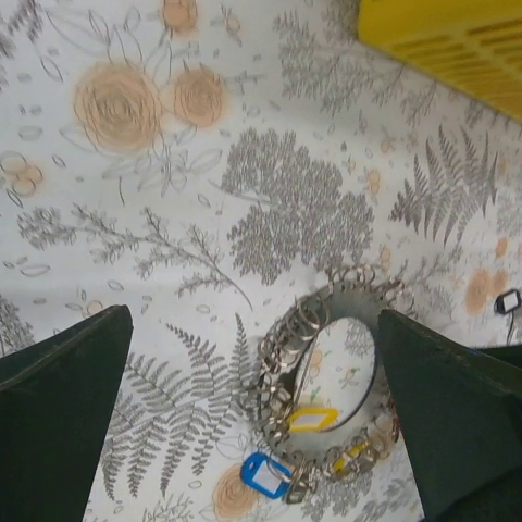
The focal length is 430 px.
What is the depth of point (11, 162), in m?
0.171
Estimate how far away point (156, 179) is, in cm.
20.8
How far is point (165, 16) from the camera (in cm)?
19.7
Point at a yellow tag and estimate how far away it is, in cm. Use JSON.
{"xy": [312, 418], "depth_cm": 30.1}
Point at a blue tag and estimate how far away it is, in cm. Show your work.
Pixel: (257, 475)
Opposite edges: (257, 489), (274, 461)
Size in pixels = sqrt((274 - 257)^2 + (489 - 461)^2) = 33 px
Actual size ≈ 2.1 cm
Depth = focal length * actual size / size in pixels = 430 * 2.1 / 33 = 27.4 cm
